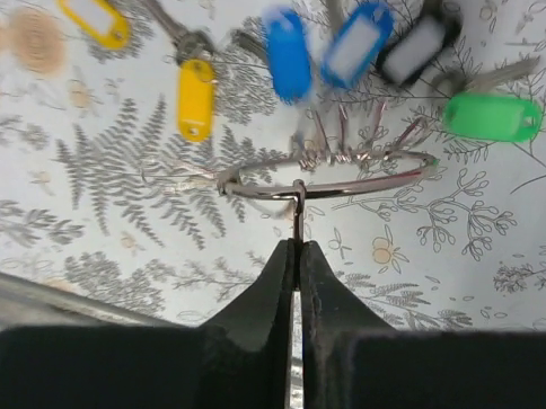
What's the grasp width for the green key @ (484, 116)?
around 2.2 centimetres
What's the end-to-end length of the green key @ (484, 116)?
around 4.9 centimetres
Tell me the distance from the viewpoint to the green key @ (484, 116).
around 21.9 centimetres
Please report the distance between the lens and the yellow key @ (78, 0).
around 25.3 centimetres
